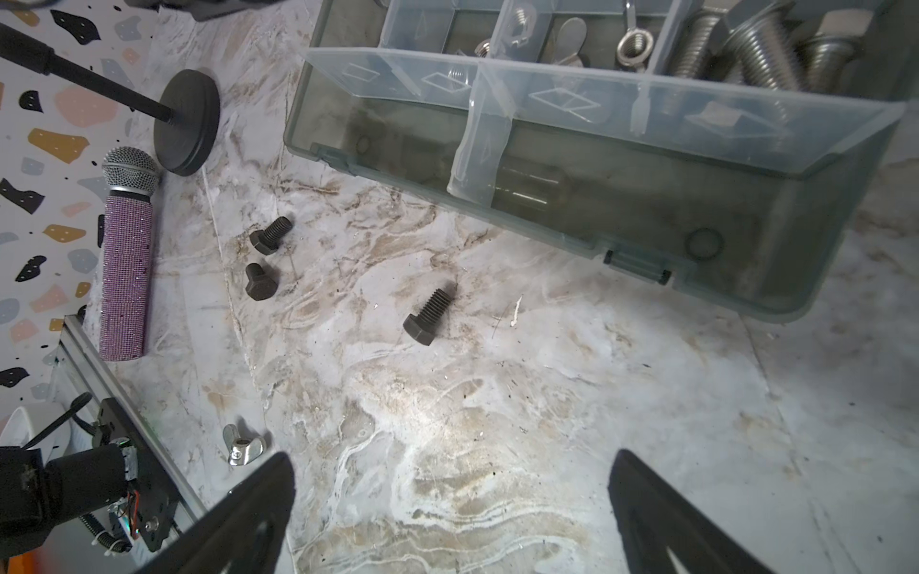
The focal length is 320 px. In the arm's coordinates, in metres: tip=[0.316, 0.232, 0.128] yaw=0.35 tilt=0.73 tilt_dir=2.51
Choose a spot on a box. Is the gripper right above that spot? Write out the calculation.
Box: pixel (646, 209)
Spot straight below the gripper: (536, 398)
Gap right in the picture ≈ 0.063 m
Gap up in the picture ≈ 0.099 m
Picture right, in the arm's axes = (cos(yaw), sin(yaw)) = (cos(0.35), sin(0.35)) = (0.939, 0.343)
Picture up, in the arm's axes = (-sin(yaw), cos(yaw)) = (-0.343, 0.939)
Move = gap right * picture right + gap up * picture up = 0.063 * (0.939, 0.343) + 0.099 * (-0.343, 0.939) = (0.025, 0.115) m
New position = tip + move = (0.316, 0.232) + (0.025, 0.115) = (0.341, 0.347) m
Distance to move = sqrt(0.025^2 + 0.115^2) = 0.118 m
Lined up (within 0.02 m)? 0.118 >= 0.02, so no
